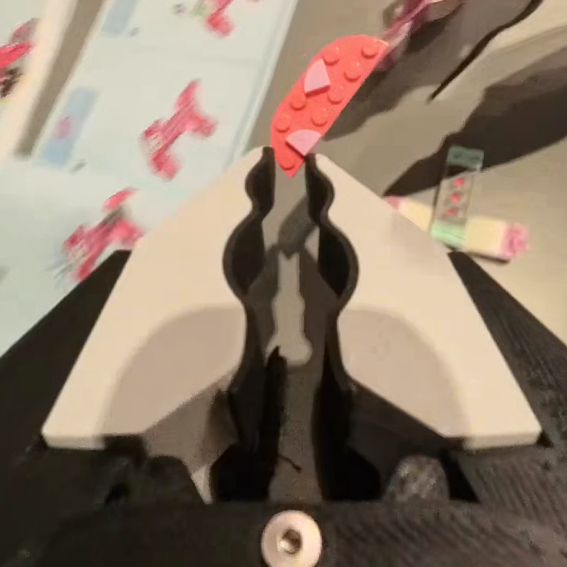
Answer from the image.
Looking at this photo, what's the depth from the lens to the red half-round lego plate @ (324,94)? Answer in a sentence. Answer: The red half-round lego plate @ (324,94) has a depth from the camera of 0.136 m.
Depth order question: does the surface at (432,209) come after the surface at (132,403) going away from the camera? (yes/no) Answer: Yes
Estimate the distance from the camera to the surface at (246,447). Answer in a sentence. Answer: The surface at (246,447) sits 0.239 m from the camera.
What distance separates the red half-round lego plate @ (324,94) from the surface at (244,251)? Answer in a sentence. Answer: Between the red half-round lego plate @ (324,94) and the surface at (244,251), the distance is 0.063 m.
